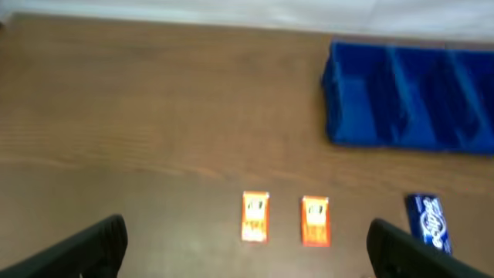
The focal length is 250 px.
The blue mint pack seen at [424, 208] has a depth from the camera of 34.1 centimetres.
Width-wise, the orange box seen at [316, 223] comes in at 4.0 centimetres.
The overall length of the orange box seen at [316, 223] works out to 6.6 centimetres.
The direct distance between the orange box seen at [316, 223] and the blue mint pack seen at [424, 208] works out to 14.9 centimetres.
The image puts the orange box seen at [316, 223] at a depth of 34.9 centimetres.
